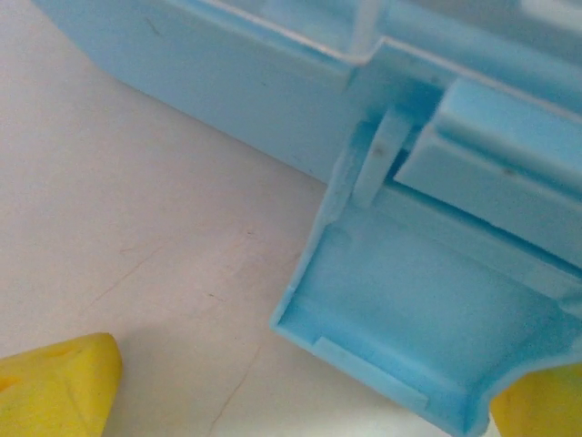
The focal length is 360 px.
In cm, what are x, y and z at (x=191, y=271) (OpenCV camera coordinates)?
(-2.8, 1.5, 10.1)

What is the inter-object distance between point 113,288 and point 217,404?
4.4 centimetres

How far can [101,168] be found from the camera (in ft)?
0.361

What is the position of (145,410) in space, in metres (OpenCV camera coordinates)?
(-0.039, 0.051, 0.094)

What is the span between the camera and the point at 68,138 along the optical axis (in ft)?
0.371

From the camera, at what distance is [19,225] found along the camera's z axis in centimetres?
10.8

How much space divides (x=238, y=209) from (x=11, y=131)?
81 millimetres

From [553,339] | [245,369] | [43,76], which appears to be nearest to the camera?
[553,339]

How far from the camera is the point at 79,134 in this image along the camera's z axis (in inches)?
4.45

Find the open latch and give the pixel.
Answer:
(410, 309)

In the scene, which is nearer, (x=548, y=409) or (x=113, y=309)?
(x=548, y=409)

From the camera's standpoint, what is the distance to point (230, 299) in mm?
99

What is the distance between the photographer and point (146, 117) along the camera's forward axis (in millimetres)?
113

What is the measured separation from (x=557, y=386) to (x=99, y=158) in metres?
0.129

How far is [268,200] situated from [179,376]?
0.176 ft

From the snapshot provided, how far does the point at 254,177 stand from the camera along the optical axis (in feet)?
0.348

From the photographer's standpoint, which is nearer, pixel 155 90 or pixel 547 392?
pixel 547 392

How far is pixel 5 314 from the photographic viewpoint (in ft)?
0.334
